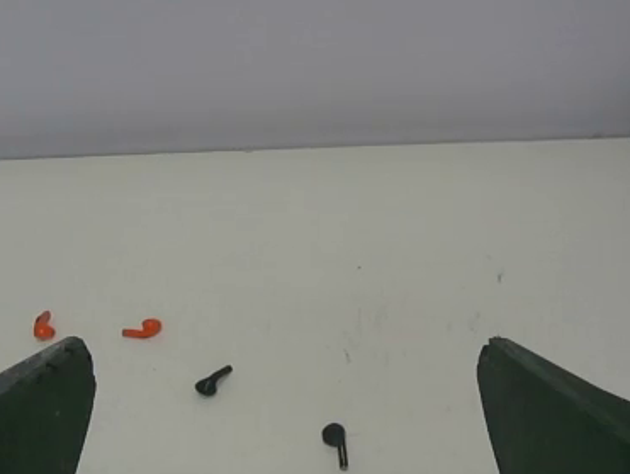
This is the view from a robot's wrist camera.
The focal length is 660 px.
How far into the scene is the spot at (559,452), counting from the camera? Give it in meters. 0.105m
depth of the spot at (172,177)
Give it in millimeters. 697mm
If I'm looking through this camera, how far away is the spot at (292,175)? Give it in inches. 27.0in
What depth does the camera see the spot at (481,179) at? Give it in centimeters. 66.0cm
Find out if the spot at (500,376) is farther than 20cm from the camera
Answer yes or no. No
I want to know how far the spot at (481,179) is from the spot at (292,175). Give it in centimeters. 18.8cm
